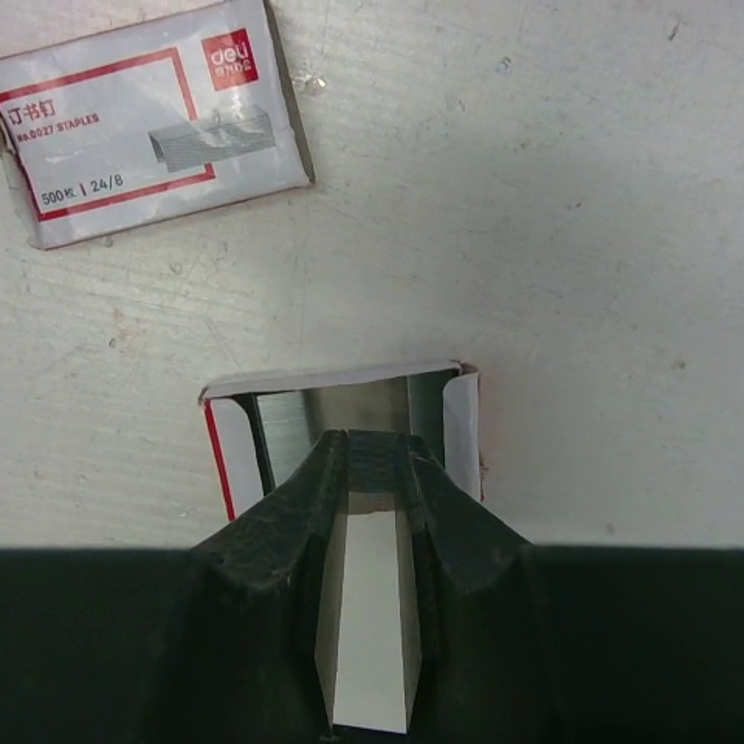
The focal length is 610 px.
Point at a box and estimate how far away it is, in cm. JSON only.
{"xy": [158, 120], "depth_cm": 12.8}
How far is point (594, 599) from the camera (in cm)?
3.2
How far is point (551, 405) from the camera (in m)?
0.165
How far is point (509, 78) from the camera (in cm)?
13.7
